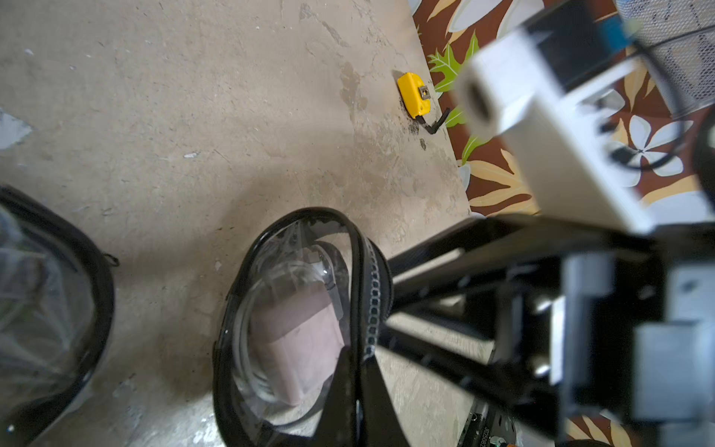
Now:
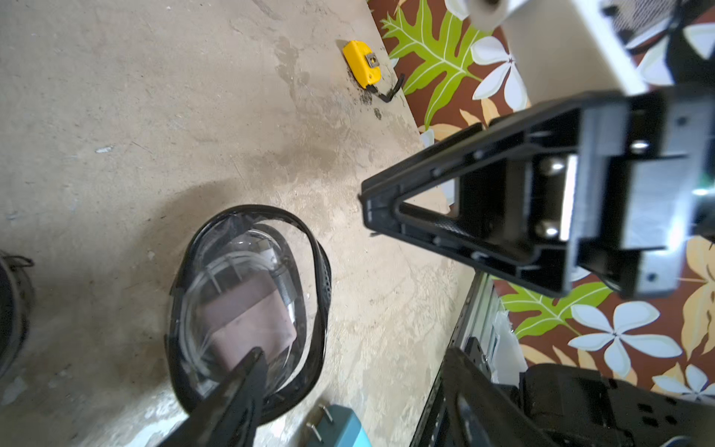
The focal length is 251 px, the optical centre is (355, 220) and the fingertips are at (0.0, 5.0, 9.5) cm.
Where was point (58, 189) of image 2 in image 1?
[148, 190]
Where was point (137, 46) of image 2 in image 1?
[228, 59]
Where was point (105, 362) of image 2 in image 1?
[165, 375]
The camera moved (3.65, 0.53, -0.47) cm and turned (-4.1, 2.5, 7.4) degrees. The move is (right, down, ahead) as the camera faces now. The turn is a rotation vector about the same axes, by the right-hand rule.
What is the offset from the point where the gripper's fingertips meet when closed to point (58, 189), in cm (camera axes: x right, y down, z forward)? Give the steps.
Match in image 1: (148, 190)
Lens distortion: small
Corrected for the turn = (148, 190) rotated by (4.1, -2.5, -7.4) degrees = (124, 199)
Disparity in x = 124 - 58 = 66 px
Pixels from centre = 124 - 355 = -231 px
Depth = (focal length × move right - pixels from centre × move ahead) / disparity = (251 × 3.65 - (-231) × (-0.47)) / 66 = (916.15 - 108.57) / 66 = 807.58 / 66 = 12.2 cm
Right of the camera = (x - centre x) × depth / focal length = (58 - 355) × 12.2 / 251 = -14.4 cm
Down from the camera = (y - centre y) × depth / focal length = (189 - 220) × 12.2 / 251 = -1.5 cm
Offset = (right, down, depth) - fingertips = (-14.4, -1.5, 12.2) - (0.0, 5.0, 9.5) = (-14.4, -6.5, 2.7) cm
Would the fingertips close on that exact spot? no
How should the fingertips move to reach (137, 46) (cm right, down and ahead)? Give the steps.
Match in image 1: (228, 59)
Lens distortion: small
Corrected for the turn = (228, 59) rotated by (4.1, -2.5, -7.4) degrees = (185, 48)
Disparity in x = 185 - 137 = 48 px
Pixels from centre = 185 - 355 = -170 px
Depth = (focal length × move right - pixels from centre × move ahead) / disparity = (251 × 3.65 - (-170) × (-0.47)) / 48 = (916.15 - 79.9) / 48 = 836.25 / 48 = 17.4 cm
Right of the camera ≈ -15.2 cm
Down from the camera ≈ -11.4 cm
Offset = (right, down, depth) - fingertips = (-15.2, -11.4, 17.4) - (0.0, 5.0, 9.5) = (-15.2, -16.4, 7.9) cm
Would the fingertips close on that exact spot? no
